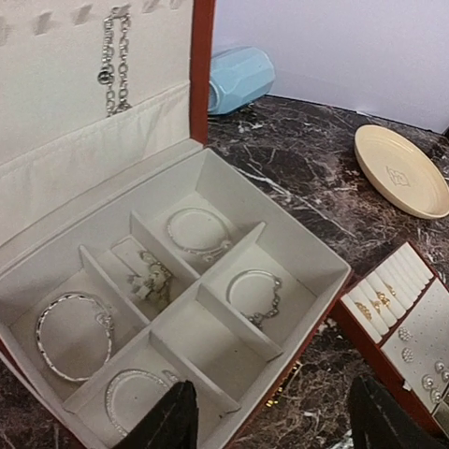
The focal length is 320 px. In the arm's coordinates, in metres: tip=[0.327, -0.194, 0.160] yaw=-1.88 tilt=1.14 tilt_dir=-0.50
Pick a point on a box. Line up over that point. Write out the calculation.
Box: pixel (103, 210)
Where the gripper would land: (198, 422)
Error right in the picture ≈ -0.093 m
Error up in the picture ≈ 0.126 m
Picture right, in the arm's axes = (cos(yaw), sin(yaw)) = (cos(-1.88), sin(-1.88)) = (-0.304, -0.953)
Picture up, in the arm's axes = (-sin(yaw), cos(yaw)) = (0.953, -0.304)
Move = error right × picture right + error up × picture up = -0.093 × (-0.304, -0.953) + 0.126 × (0.953, -0.304) = (0.148, 0.050) m
Goal = tip + move = (0.327, -0.194) + (0.148, 0.050) = (0.475, -0.144) m
Distance to move = √(0.148² + 0.050²) = 0.156 m
Already lined up (within 0.02 m)? 0.156 ≥ 0.02, so no
